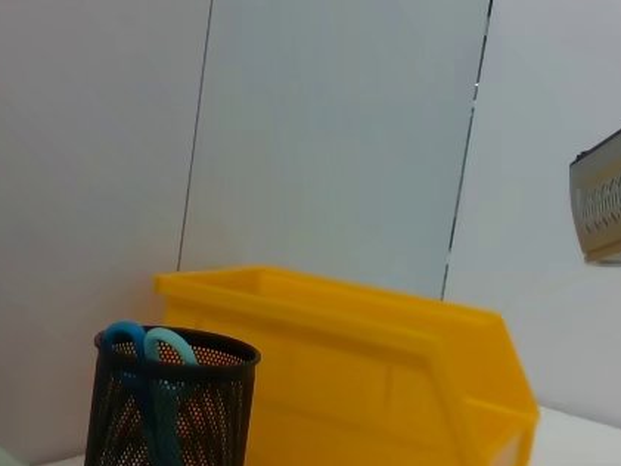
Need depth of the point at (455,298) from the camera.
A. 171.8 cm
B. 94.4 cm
B
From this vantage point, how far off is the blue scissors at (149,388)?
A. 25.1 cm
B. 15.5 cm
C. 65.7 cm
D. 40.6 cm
D
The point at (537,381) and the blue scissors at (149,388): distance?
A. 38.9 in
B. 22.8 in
B
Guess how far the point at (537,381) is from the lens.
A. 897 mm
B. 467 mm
A
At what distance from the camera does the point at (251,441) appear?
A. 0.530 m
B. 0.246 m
A
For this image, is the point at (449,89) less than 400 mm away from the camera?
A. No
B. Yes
A
